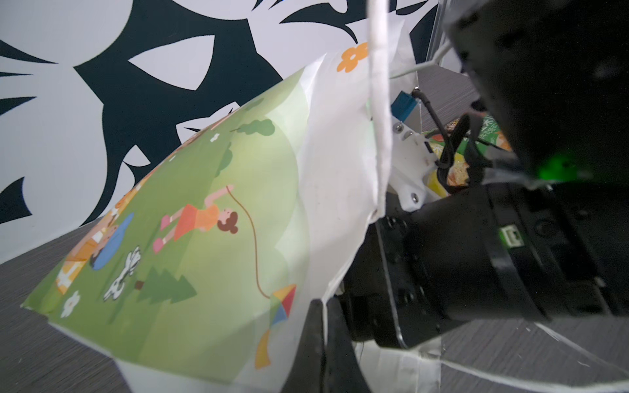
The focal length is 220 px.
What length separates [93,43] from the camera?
26.7cm

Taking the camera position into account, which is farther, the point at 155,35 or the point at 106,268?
the point at 155,35

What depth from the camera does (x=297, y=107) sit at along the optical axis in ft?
0.485

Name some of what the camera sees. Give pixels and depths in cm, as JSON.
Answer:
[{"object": "bag", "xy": [190, 238], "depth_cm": 12.5}]

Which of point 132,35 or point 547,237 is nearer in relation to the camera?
point 547,237

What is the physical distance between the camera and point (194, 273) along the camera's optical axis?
11.1cm

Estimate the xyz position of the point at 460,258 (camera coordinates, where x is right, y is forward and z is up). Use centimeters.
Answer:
(5.9, 9.4, -2.8)

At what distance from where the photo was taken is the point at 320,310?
0.084 meters

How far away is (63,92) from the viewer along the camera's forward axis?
276 millimetres

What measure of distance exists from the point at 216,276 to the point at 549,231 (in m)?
0.138

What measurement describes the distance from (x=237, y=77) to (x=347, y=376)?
1.371ft

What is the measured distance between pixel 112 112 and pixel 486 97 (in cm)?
43.2

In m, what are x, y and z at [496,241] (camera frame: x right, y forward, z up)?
(0.067, 0.085, -0.019)

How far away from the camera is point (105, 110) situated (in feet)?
1.004

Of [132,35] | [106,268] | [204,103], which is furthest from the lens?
[204,103]

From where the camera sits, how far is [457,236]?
9.6cm

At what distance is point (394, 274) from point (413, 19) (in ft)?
2.013

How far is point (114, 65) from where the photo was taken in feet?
0.945
